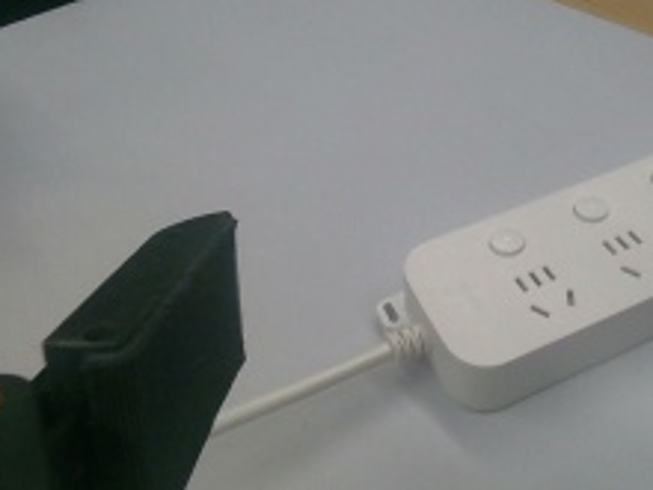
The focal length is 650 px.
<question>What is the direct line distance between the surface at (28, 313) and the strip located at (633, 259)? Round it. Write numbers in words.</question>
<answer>Twenty-seven centimetres.</answer>
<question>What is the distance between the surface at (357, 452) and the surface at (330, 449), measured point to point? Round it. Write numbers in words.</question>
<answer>One centimetre.</answer>
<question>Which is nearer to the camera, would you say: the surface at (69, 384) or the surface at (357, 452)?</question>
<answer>The surface at (69, 384).</answer>
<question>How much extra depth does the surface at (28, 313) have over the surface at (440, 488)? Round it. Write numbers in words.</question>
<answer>Nine centimetres.</answer>
